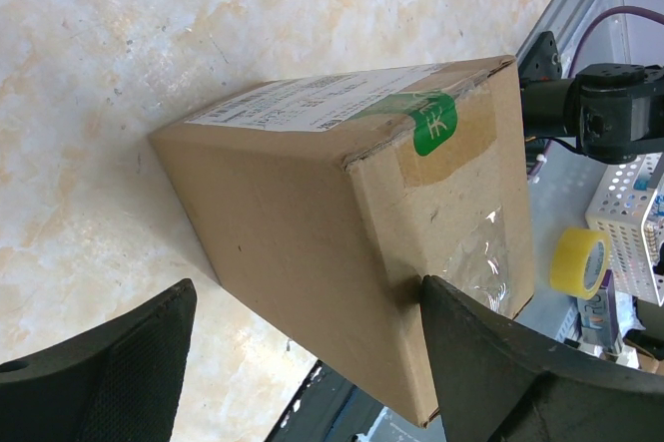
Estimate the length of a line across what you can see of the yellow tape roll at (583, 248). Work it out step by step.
Actual span ≈ 10.3 cm
Edge pixels: (572, 295), (588, 230)
Span in the image = √((588 − 572)² + (295 − 230)²) = 67 px
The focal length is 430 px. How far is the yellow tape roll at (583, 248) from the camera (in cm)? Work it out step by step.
Depth = focal length × actual span / span in the image = 430 × 10.3 / 67 = 66.1 cm
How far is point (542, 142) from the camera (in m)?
0.56
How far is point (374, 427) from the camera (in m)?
0.46
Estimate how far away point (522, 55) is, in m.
0.50
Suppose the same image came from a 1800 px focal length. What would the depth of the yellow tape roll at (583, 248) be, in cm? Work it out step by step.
Depth = focal length × actual span / span in the image = 1800 × 10.3 / 67 = 276.7 cm
